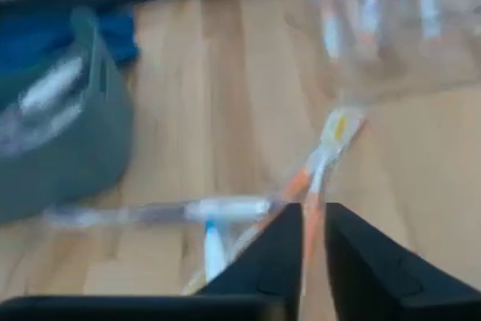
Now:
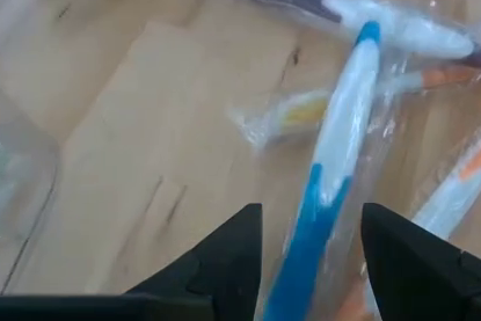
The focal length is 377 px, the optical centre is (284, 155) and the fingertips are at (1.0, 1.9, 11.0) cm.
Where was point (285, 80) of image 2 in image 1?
[185, 268]
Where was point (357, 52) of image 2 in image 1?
[207, 240]
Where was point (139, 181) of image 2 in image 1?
out of view
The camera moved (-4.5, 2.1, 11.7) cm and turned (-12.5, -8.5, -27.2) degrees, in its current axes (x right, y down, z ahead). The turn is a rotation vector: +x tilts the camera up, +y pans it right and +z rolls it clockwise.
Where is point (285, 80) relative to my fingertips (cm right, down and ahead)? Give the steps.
In image 1: (185, 268)
Lens distortion: small
With the camera's turn undone = (185, 268) rotated by (12.5, 8.5, 27.2) degrees = (224, 142)
Shift in y = 142 − 80 = 62 px
Pixels from centre = 142 − 155 = -13 px
Depth = (focal length × move down − pixels from centre × move ahead) / shift = (377 × 2.1 − (-13) × 11.7) / 62 = (791.7 − (-152.1)) / 62 = 943.8 / 62 = 15.2 cm
Right of the camera = (x − centre x) × depth / focal length = (285 − 284) × 15.2 / 377 = 0.0 cm
Down from the camera = (y − centre y) × depth / focal length = (80 − 155) × 15.2 / 377 = -3.0 cm
From the fingertips = (right, down, depth) − fingertips = (0.0, -3.0, 15.2) − (1.0, 1.9, 11.0) = (-1.0, -4.9, 4.2) cm
Between the fingers? no
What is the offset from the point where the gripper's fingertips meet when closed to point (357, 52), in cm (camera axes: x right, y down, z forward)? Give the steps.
In image 1: (207, 240)
Lens distortion: small
With the camera's turn undone = (207, 240) rotated by (12.5, 8.5, 27.2) degrees = (253, 128)
Shift in x = 253 − 357 = -104 px
Pixels from centre = 253 − 284 = -31 px
Depth = (focal length × move right − pixels from centre × move ahead) / shift = (377 × (-4.5) − (-31) × 11.7) / (-104) = (-1696.5 − (-362.7)) / (-104) = -1333.8 / (-104) = 12.8 cm
Right of the camera = (x − centre x) × depth / focal length = (357 − 284) × 12.8 / 377 = 2.5 cm
Down from the camera = (y − centre y) × depth / focal length = (52 − 155) × 12.8 / 377 = -3.5 cm
From the fingertips = (right, down, depth) − fingertips = (2.5, -3.5, 12.8) − (1.0, 1.9, 11.0) = (1.5, -5.4, 1.8) cm
Between the fingers? no
